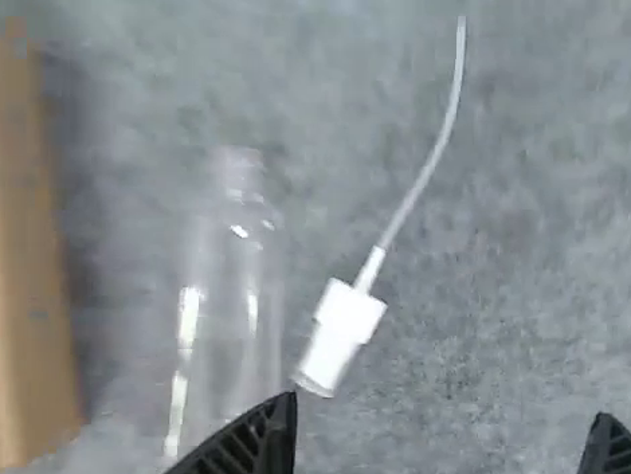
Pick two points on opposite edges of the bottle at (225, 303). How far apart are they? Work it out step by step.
Physical span: about 4.2 cm
Endpoints: (179, 299), (283, 309)
Span in the image = sqrt((283 - 179)^2 + (309 - 299)^2) = 104 px
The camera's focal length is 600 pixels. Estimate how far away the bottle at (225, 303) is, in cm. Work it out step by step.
Distance from the camera = focal length * physical span / span in the image = 600 * 4.2 / 104 = 24.2 cm
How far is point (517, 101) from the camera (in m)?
0.253
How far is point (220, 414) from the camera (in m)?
0.243
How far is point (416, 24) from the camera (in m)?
0.251
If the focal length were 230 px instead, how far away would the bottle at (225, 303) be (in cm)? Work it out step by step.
Distance from the camera = focal length * physical span / span in the image = 230 * 4.2 / 104 = 9.3 cm
